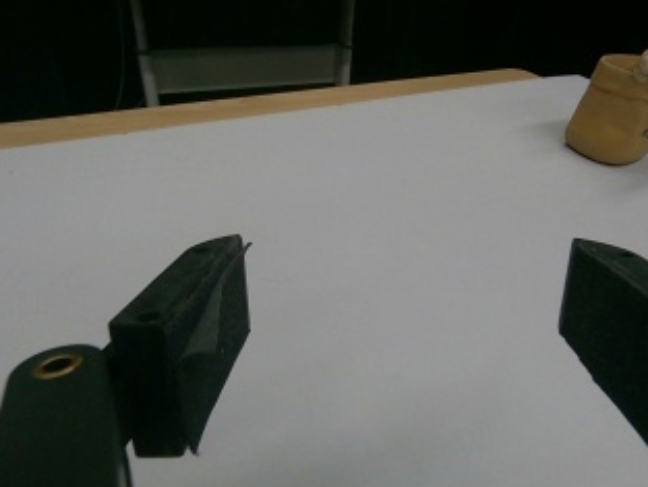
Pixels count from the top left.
The distance from the camera to the pot near (624,108) is 35.9 cm.
Between the spot at pixel (63,425) and the spot at pixel (268,355), the nearer to the camera turns out to be the spot at pixel (63,425).
The Euclidean distance from the pot near (624,108) to the spot at pixel (512,473) measures 33.2 cm.
Seen from the camera, the spot at pixel (290,405) lies at a depth of 19.0 cm.
Between the spot at pixel (512,473) and the spot at pixel (23,56), the one more in the foreground is the spot at pixel (512,473).
Along the camera's viewing axis, the spot at pixel (543,309) is 24.1 cm out.
The photo places the spot at pixel (433,185) at a depth of 34.3 cm.
The 3D distance between the spot at pixel (543,309) and the spot at pixel (290,405) comes to 14.8 cm.
